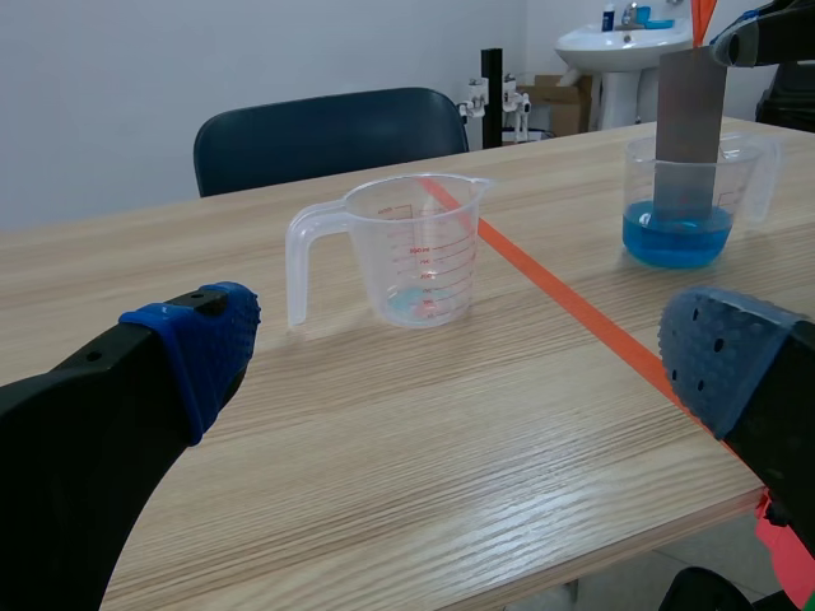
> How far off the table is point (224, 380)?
13.0 centimetres.
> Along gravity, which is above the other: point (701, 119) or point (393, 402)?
Point (701, 119).
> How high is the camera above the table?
19.3 centimetres.
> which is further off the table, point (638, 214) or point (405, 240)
Point (405, 240).
